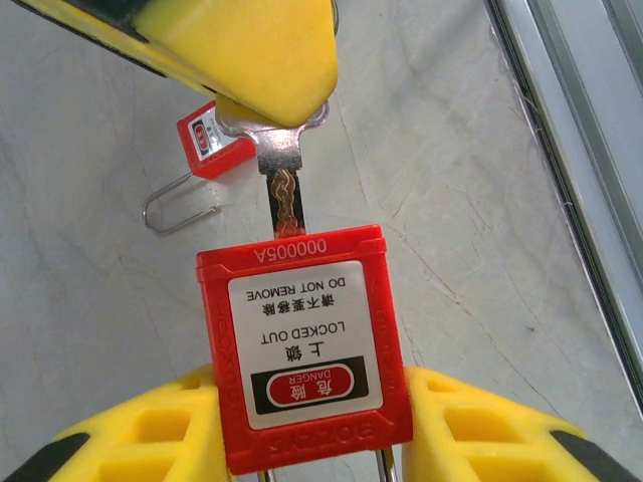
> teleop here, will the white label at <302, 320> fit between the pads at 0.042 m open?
yes
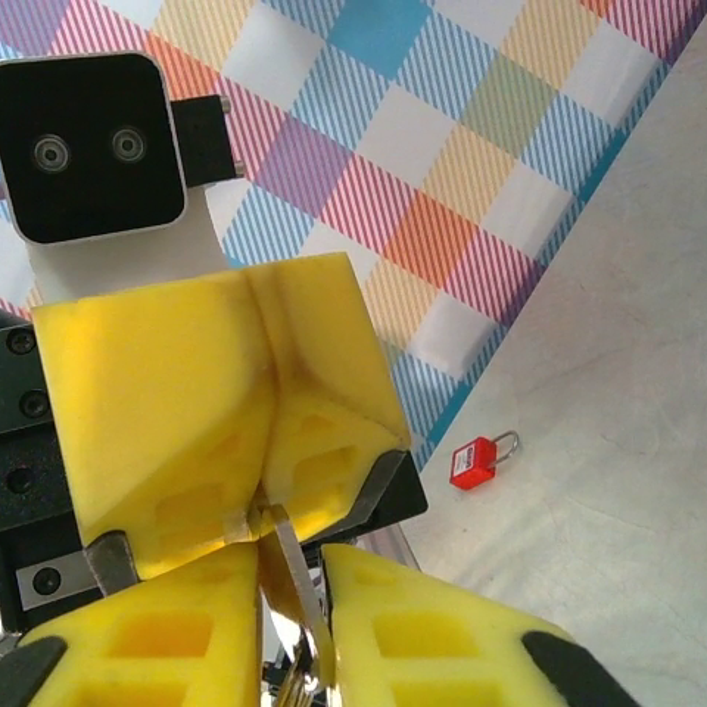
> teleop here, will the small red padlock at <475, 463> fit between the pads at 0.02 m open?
no
